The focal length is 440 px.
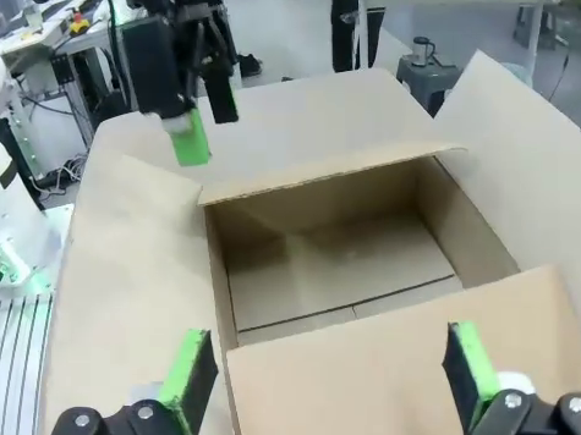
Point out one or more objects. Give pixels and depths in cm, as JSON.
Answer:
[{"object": "bare box floor", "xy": [330, 252], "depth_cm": 50.7}]

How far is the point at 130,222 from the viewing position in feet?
1.16

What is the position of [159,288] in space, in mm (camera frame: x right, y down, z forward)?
(-98, 54, 318)

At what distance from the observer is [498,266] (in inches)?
14.68

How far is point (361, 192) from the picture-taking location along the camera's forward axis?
0.51 meters

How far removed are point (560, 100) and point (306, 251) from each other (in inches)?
102.68

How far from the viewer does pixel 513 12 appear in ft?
11.92

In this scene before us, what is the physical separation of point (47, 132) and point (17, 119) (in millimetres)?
170

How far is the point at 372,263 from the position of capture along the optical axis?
0.49m

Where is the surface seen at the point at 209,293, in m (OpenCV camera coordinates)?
(-0.065, 0.061, 0.347)

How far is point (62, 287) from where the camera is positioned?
26.6 centimetres

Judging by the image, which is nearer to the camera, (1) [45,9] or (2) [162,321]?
(2) [162,321]

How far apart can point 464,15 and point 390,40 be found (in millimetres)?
1078

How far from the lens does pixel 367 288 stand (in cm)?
46.6

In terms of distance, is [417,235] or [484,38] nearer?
[417,235]

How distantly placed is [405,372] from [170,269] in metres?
0.20

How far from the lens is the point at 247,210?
0.49m
